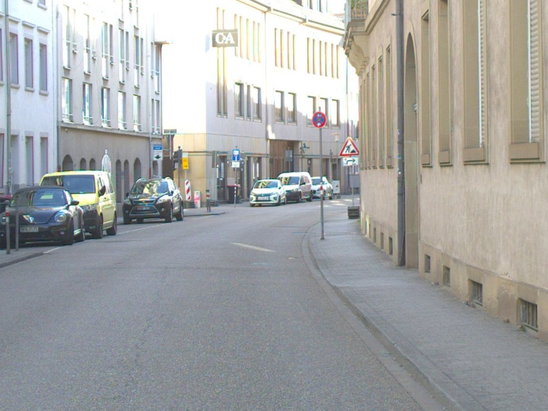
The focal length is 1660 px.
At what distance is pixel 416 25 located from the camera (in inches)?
1138

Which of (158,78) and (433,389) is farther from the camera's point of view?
(158,78)

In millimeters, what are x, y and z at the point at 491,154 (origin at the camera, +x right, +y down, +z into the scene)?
(2393, -562, 18399)

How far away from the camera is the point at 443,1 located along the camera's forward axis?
23.9m

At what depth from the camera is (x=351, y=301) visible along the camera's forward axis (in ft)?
71.4

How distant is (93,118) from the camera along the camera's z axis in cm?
6116

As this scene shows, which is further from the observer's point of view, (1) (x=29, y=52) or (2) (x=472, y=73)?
(1) (x=29, y=52)

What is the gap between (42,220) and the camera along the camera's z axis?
39872 millimetres

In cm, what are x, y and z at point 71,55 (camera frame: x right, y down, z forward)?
(-706, -520, 5757)

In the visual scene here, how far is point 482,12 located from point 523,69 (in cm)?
285

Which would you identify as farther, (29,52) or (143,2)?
(143,2)

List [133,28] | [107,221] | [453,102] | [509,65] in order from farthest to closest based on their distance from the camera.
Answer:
1. [133,28]
2. [107,221]
3. [453,102]
4. [509,65]

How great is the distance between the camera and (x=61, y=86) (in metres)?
56.1

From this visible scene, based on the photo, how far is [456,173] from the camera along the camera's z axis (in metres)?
22.3

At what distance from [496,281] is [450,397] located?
6447mm

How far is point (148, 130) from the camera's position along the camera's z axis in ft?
235

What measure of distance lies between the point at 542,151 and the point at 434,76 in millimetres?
10313

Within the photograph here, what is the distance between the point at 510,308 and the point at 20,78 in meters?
34.2

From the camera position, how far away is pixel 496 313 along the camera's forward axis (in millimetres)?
18027

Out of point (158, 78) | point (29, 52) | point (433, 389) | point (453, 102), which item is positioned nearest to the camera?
point (433, 389)

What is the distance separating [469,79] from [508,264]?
11.8 feet

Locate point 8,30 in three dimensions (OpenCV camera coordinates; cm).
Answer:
(-776, -508, 4833)

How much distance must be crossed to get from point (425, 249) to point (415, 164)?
4.94 feet
